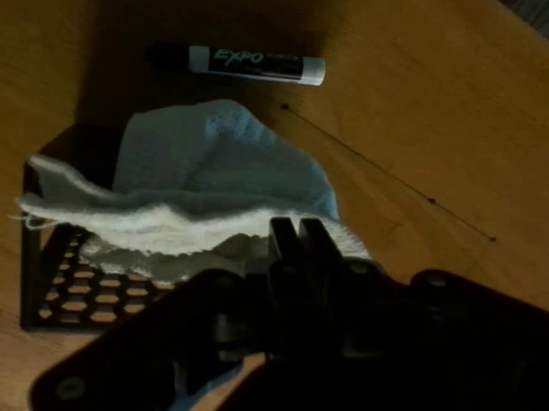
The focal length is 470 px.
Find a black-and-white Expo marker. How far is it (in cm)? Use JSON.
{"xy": [256, 64], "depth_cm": 30.8}
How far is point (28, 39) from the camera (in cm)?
30.3
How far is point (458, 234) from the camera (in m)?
0.382
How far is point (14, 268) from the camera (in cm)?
34.1
